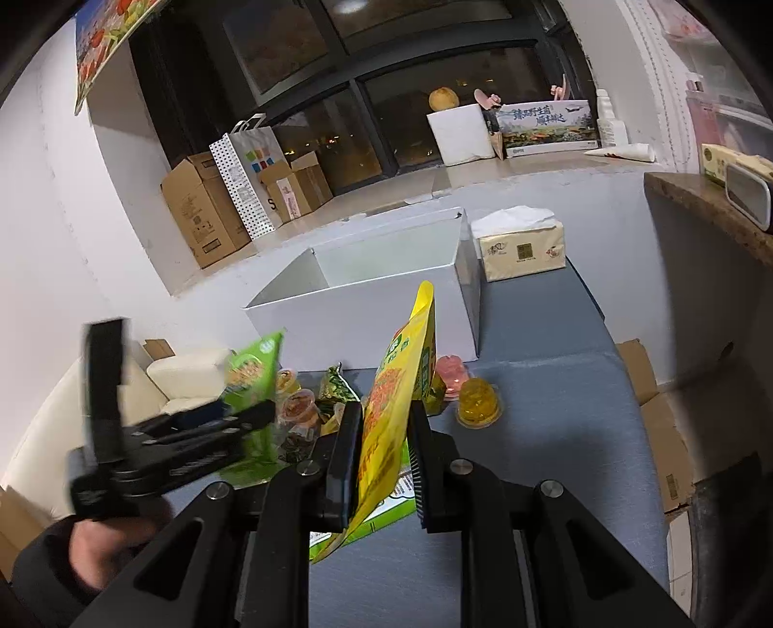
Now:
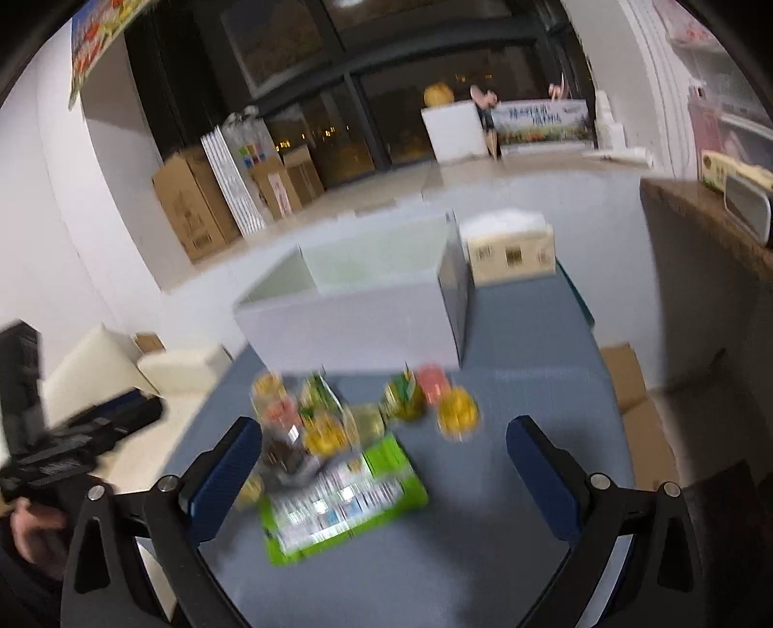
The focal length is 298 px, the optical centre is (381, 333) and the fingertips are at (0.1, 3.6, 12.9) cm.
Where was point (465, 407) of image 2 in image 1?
[485, 395]
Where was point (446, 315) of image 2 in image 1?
[464, 306]
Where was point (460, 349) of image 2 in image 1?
[477, 341]
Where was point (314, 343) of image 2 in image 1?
[330, 339]
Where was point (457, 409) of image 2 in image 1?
[477, 397]
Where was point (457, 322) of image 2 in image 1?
[473, 315]
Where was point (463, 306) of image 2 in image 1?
[477, 301]
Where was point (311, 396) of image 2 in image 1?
[329, 391]
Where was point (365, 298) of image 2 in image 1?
[383, 290]
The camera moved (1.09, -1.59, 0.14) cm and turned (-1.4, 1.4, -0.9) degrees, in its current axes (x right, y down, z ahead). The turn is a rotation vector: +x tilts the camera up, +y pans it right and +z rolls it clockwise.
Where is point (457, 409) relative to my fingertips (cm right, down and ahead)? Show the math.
Same point in image 1: (477, 397)
Lens distortion: small
Corrected for the turn = (477, 397) rotated by (1.4, -1.4, 0.9) degrees = (468, 390)
Parallax in y = 390 - 409 = -19 px
Pixels from centre = 390 - 333 = 57 px
Depth = (focal length * move down - pixels from centre * move ahead) / parallax = (298 * (-1.59) - 57 * 0.14) / (-19) = (-473.82 - 7.98) / (-19) = -481.8 / (-19) = 25.4 cm
Right of the camera ≈ 6.9 cm
Down from the camera ≈ 6.8 cm
Offset = (right, down, depth) - fingertips = (6.9, 6.8, 25.4) - (0.1, 3.6, 12.9) = (6.8, 3.2, 12.5) cm
If I closed now, would that point be between the fingertips? no
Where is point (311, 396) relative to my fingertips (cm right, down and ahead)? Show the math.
Same point in image 1: (329, 391)
Lens distortion: too large to triangulate
Estimated depth ≈ 31.7 cm
Right of the camera ≈ -7.6 cm
Down from the camera ≈ 7.0 cm
Offset = (right, down, depth) - fingertips = (-7.6, 7.0, 31.7) - (0.1, 3.6, 12.9) = (-7.7, 3.4, 18.8) cm
If I closed now, would that point be between the fingertips? no
